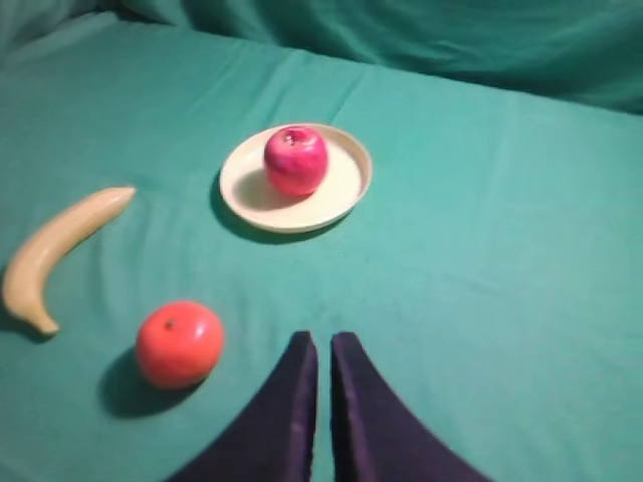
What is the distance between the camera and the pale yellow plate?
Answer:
61.4 cm or so.
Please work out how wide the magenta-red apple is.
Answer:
Looks like 7.6 cm.
